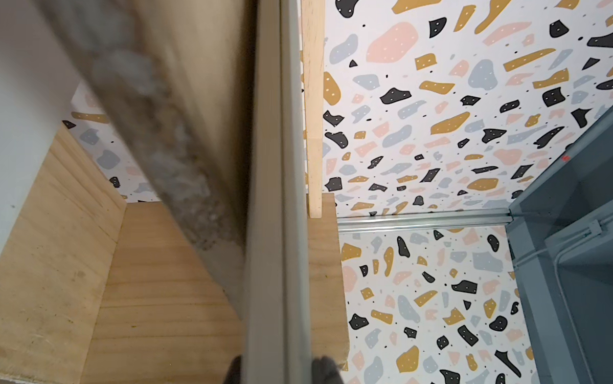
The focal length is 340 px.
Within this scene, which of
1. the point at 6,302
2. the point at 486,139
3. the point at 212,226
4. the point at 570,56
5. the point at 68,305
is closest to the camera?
the point at 212,226

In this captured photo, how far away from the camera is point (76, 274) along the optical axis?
0.323 meters

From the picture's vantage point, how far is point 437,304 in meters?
0.813

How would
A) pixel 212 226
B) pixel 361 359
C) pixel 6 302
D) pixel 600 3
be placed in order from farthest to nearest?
pixel 361 359
pixel 600 3
pixel 6 302
pixel 212 226

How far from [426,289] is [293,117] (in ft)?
2.692

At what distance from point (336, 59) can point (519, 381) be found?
757 millimetres

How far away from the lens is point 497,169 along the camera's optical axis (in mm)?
697

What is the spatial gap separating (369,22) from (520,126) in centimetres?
35.3

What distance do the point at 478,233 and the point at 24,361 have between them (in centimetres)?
87.2

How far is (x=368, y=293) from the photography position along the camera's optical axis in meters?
0.821

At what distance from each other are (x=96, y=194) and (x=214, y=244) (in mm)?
339

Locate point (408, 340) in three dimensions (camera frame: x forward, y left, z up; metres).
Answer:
(0.790, -0.223, -0.308)

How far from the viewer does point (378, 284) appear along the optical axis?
82.7 cm

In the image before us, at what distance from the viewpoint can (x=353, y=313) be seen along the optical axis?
805 millimetres

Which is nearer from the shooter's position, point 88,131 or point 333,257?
point 333,257

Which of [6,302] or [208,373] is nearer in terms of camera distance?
[6,302]

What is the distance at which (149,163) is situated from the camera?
0.060m

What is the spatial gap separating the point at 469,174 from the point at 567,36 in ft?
1.030

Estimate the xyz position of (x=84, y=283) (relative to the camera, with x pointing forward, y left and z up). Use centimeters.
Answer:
(33.5, 22.2, -8.5)

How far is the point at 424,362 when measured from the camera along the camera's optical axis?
0.777 meters

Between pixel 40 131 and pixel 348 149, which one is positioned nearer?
pixel 40 131

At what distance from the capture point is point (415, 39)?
41.1 cm

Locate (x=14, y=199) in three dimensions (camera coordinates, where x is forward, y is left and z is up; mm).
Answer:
(172, 153, -3)
